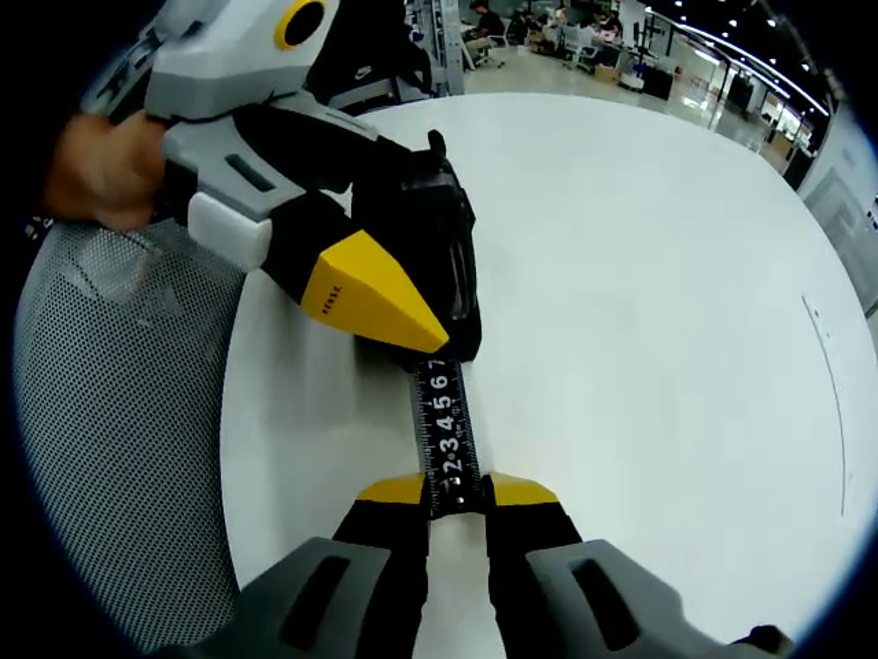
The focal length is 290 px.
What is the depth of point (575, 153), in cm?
23.9
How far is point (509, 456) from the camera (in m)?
0.128
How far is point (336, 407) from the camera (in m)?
0.146
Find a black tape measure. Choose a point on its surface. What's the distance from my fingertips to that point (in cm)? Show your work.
Where the fingertips would meet: at (458, 472), depth ≈ 12.5 cm
Black tape measure: at (443, 429), depth ≈ 11.7 cm
Forward = object depth − fingertip depth = 11.7 − 12.5 = -0.8 cm
Right of the fingertips ≈ -0.6 cm
Down from the fingertips ≈ -2.4 cm
Total distance = √(forward² + right² + down²) = √((-0.8)² + (-0.6)² + (-2.4)²) = 2.6 cm
